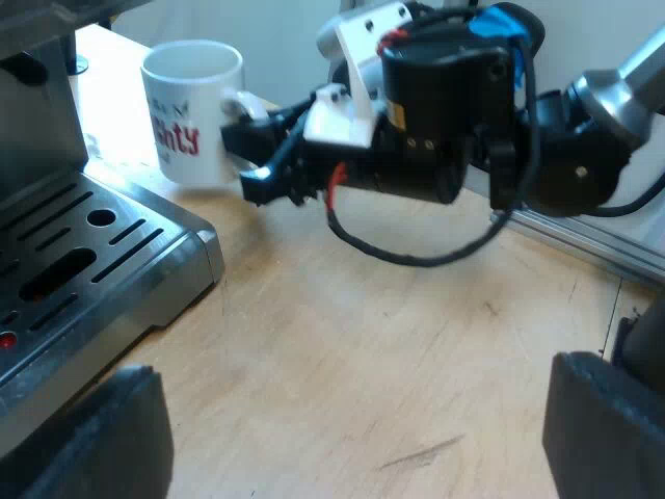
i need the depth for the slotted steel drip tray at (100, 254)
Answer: Roughly 16.5 in.
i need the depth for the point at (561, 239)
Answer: Roughly 23.5 in.
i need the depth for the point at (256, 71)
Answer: Roughly 55.8 in.
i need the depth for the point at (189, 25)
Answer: Roughly 56.0 in.
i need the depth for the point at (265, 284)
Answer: Roughly 19.9 in.
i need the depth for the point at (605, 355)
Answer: Roughly 20.2 in.
